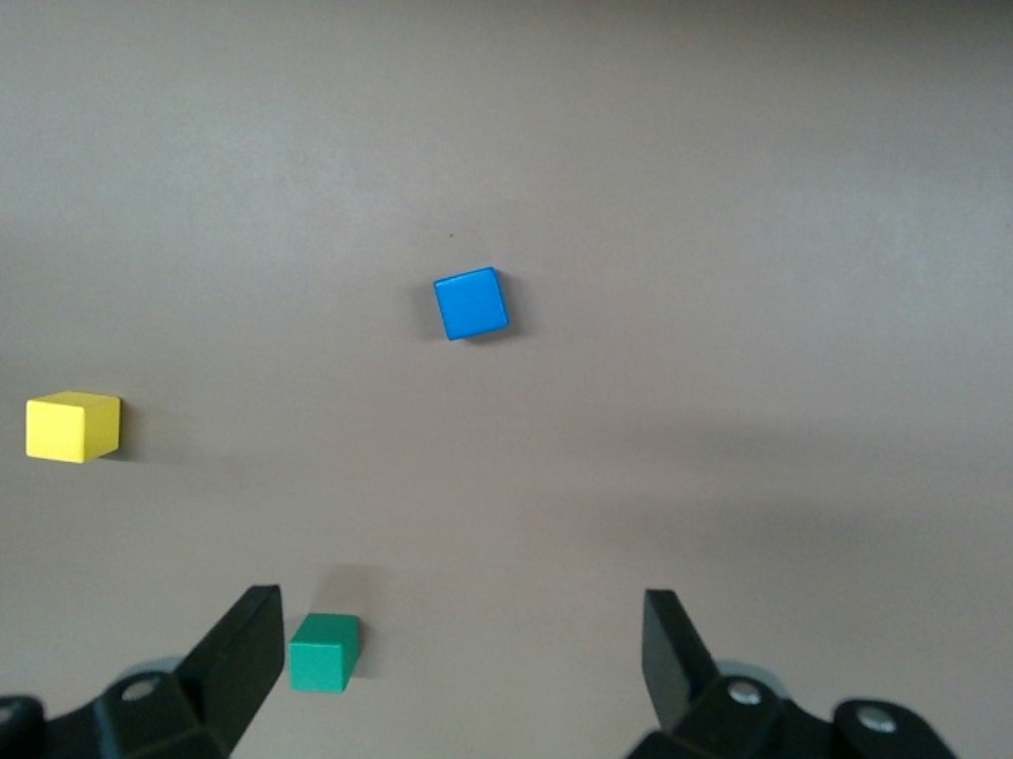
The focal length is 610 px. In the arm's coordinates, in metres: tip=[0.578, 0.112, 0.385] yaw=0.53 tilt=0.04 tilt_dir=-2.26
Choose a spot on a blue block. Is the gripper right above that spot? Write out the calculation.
Blue block: at (470, 302)
Where the gripper would land: (511, 392)
Error right in the picture ≈ -0.030 m
Error up in the picture ≈ 0.080 m
Picture right, in the arm's axes = (cos(yaw), sin(yaw)) = (cos(0.53), sin(0.53)) = (0.863, 0.506)
Picture up, in the arm's axes = (-sin(yaw), cos(yaw)) = (-0.506, 0.863)
Move = error right × picture right + error up × picture up = -0.030 × (0.863, 0.506) + 0.080 × (-0.506, 0.863) = (-0.066, 0.054) m
Goal = tip + move = (0.578, 0.112) + (-0.066, 0.054) = (0.512, 0.166) m
Length of the move = √((-0.066)² + 0.054²) = 0.085 m
Lined up (within 0.02 m)? 0.085 ≥ 0.02, so no
